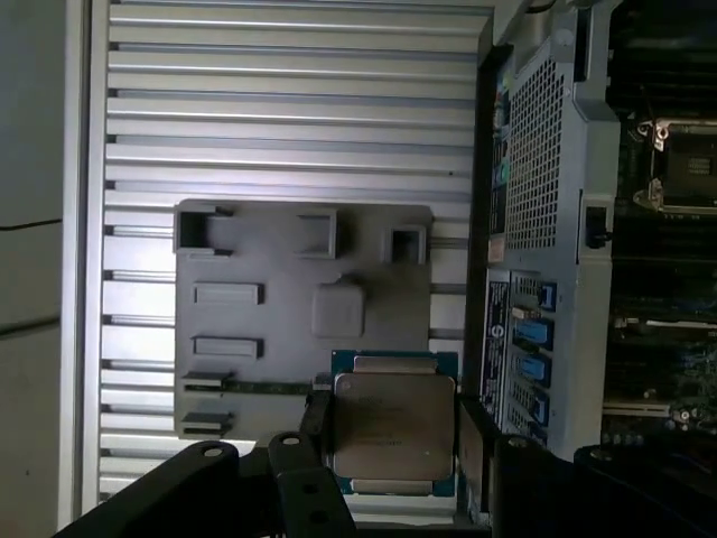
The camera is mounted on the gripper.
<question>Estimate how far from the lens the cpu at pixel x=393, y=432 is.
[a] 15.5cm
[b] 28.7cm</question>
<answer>a</answer>
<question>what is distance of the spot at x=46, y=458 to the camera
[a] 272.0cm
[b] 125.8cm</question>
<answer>b</answer>
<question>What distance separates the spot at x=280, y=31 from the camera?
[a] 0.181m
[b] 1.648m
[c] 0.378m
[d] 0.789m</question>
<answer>c</answer>
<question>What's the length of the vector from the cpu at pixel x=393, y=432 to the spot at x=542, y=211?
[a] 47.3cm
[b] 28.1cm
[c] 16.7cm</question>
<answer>c</answer>
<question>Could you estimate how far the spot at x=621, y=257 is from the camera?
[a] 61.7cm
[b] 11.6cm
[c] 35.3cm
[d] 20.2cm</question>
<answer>c</answer>
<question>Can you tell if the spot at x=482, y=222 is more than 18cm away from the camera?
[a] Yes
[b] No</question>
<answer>a</answer>
